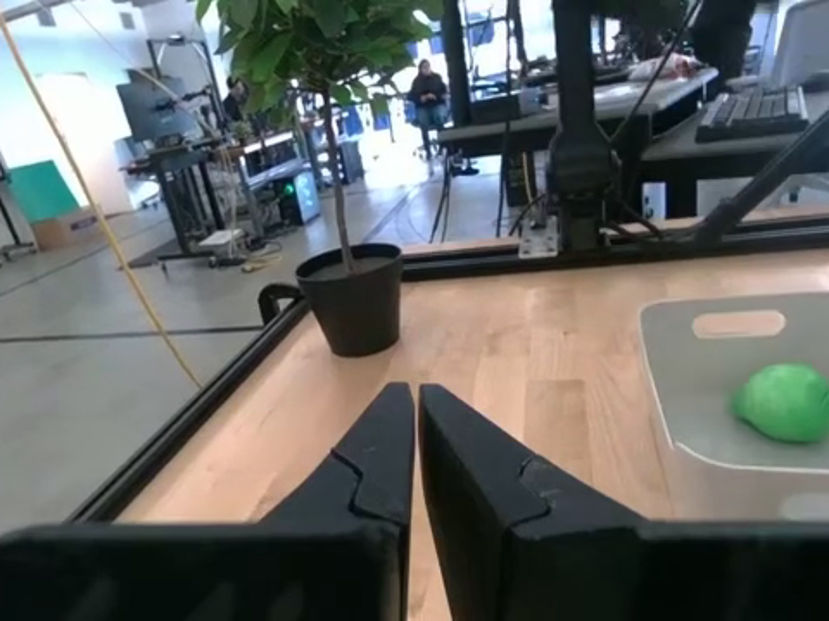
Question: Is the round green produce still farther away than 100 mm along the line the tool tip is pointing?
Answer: yes

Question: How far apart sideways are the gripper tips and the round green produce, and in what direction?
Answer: right: 255 mm

